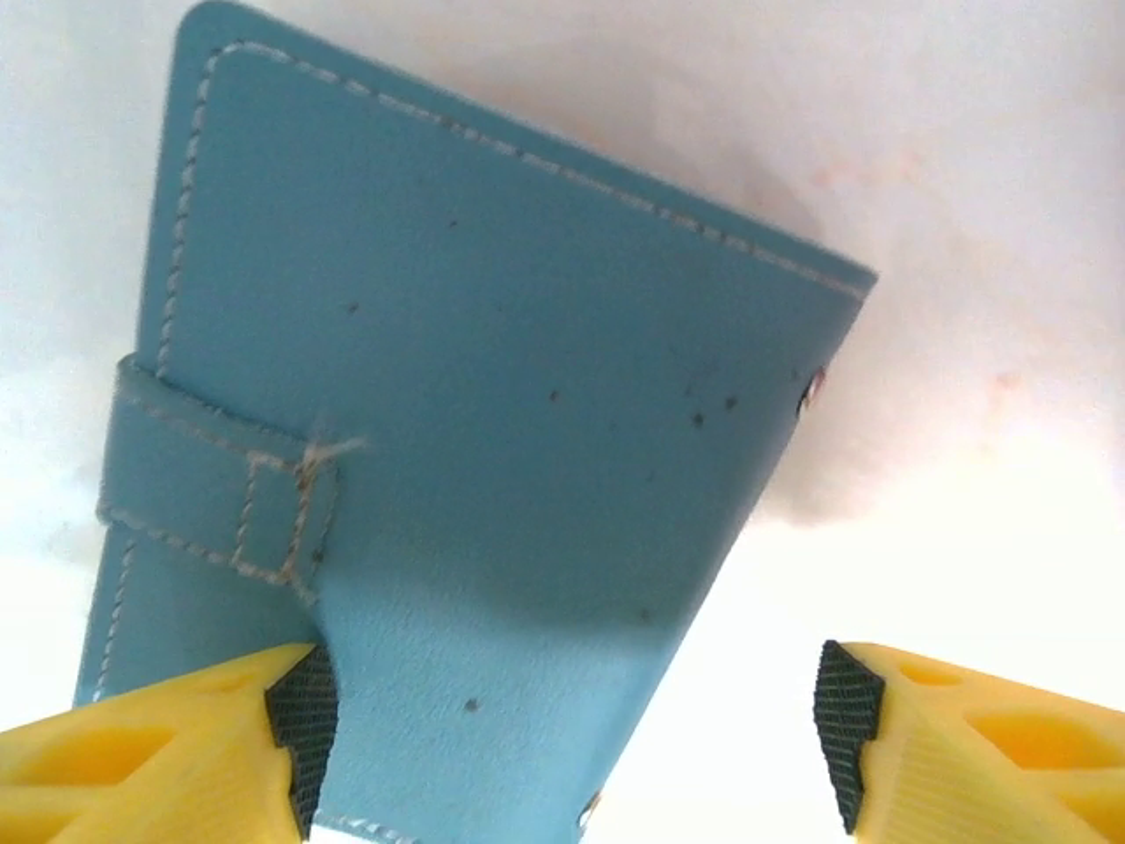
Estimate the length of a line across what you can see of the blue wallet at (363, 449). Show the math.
Actual span ~ 7.8 cm
Edges: (134, 352), (706, 594)
Span in pixels = sqrt((706 - 134)**2 + (594 - 352)**2) = 621 px
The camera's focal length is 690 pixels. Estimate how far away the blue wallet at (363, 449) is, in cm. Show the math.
Depth = focal length * actual span / span in pixels = 690 * 7.8 / 621 = 8.7 cm
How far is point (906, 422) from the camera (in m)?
0.100
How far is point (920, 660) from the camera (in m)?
0.082
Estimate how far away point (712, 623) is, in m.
0.112
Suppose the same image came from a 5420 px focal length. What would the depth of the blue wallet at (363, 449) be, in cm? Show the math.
Depth = focal length * actual span / span in pixels = 5420 * 7.8 / 621 = 68.1 cm
